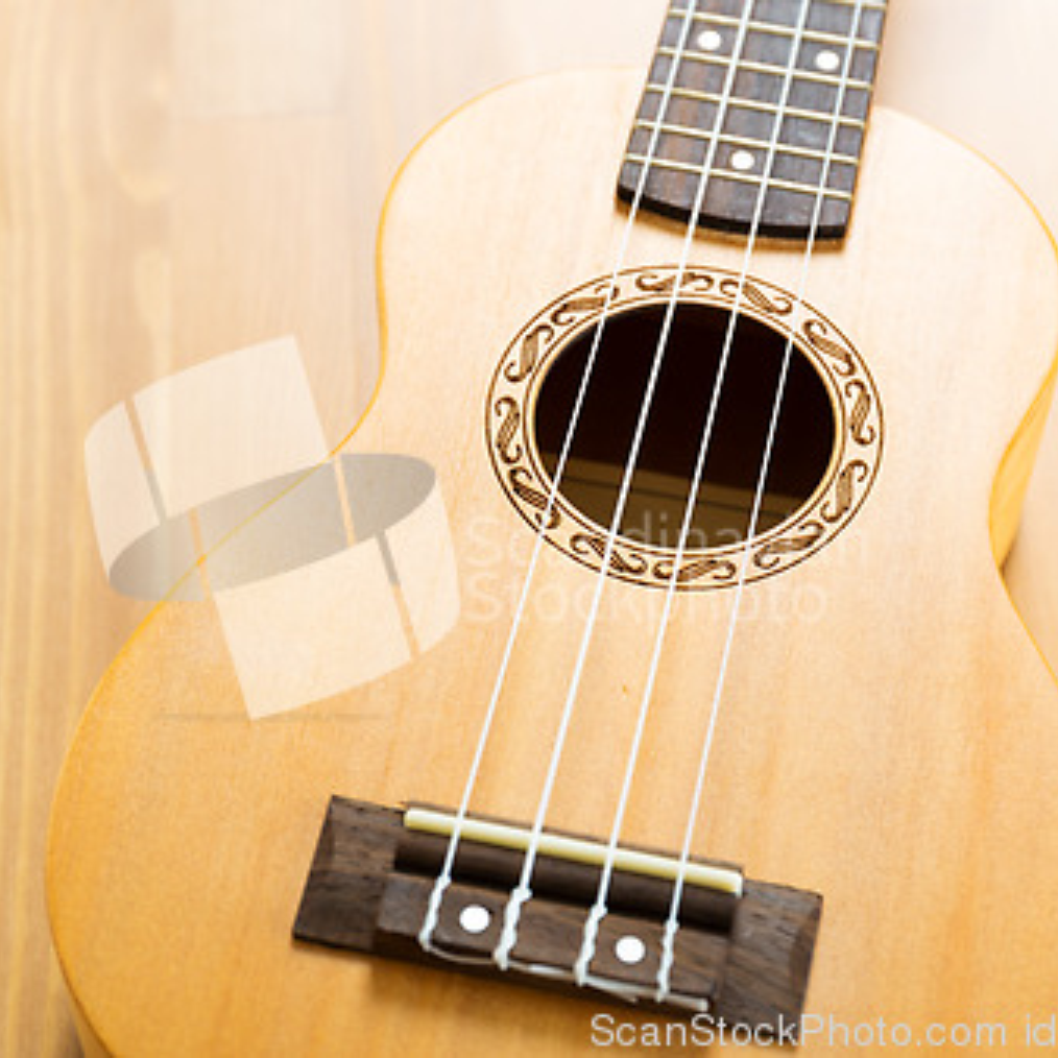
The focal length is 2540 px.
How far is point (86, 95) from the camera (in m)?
0.591
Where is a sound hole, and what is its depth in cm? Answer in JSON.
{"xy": [687, 427], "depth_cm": 49.5}
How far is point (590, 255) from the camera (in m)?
0.474
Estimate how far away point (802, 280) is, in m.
0.468
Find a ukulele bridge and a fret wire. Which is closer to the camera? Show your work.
Ukulele bridge: at (552, 924), depth ≈ 40.3 cm
Fret wire: at (740, 176), depth ≈ 48.0 cm
Depths: 40.3 < 48.0
Closer to the camera: ukulele bridge
